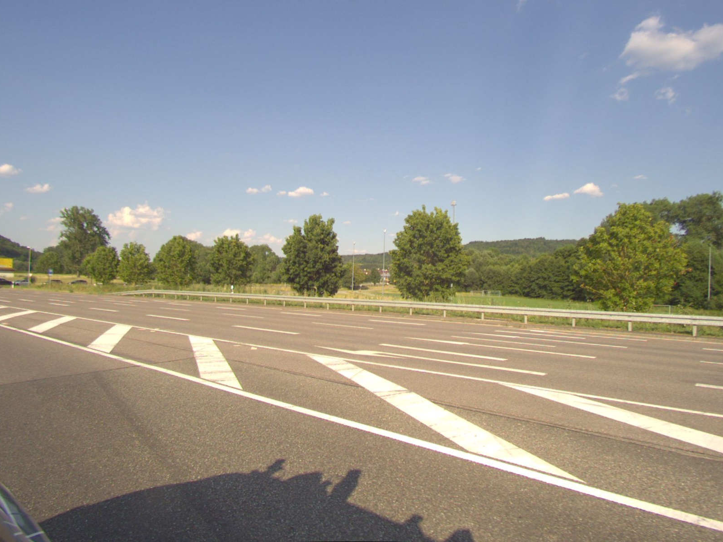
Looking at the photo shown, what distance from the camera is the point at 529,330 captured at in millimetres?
14907

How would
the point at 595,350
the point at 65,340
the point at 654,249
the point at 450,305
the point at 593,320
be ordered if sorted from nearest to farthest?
the point at 65,340 → the point at 595,350 → the point at 593,320 → the point at 450,305 → the point at 654,249

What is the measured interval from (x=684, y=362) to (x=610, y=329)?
9074mm

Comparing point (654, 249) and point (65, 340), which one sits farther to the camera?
point (654, 249)

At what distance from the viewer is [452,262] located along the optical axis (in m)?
37.5

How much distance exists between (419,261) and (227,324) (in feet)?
91.4

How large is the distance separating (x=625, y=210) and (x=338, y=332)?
24584 mm

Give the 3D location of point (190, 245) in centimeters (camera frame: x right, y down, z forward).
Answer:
(-2620, -376, 6863)

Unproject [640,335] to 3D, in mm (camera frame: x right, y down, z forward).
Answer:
(8958, 2024, 14584)

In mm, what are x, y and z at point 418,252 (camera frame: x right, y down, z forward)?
(4741, -1478, 37691)

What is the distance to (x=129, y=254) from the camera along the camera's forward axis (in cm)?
7613

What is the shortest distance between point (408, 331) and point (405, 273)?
88.4 feet

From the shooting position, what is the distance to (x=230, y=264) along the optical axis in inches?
2251

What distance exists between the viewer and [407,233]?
37439 millimetres

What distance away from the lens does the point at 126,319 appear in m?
12.8

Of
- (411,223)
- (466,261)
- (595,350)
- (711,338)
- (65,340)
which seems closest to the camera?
(65,340)

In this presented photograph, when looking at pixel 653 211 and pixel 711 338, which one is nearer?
pixel 711 338

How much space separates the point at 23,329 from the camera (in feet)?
33.1

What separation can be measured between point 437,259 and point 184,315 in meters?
24.9

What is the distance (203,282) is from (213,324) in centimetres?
3269

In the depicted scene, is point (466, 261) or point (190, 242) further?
point (190, 242)

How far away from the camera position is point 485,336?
12.2m

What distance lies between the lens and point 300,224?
46.9m
